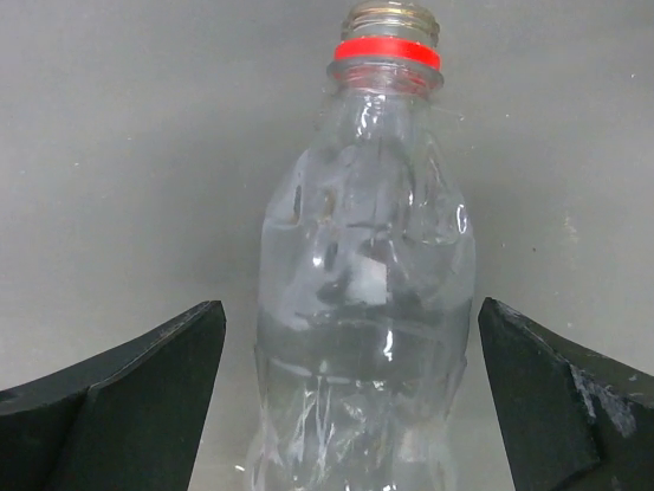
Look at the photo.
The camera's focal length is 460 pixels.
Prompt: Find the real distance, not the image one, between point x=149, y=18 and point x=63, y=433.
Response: 13.3 centimetres

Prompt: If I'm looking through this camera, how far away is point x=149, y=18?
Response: 15.3 centimetres

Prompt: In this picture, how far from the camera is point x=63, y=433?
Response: 7.1 centimetres

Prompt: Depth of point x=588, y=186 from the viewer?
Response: 13.7 centimetres

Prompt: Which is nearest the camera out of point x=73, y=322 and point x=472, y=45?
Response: point x=472, y=45

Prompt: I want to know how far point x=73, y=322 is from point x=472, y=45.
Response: 17.8 centimetres

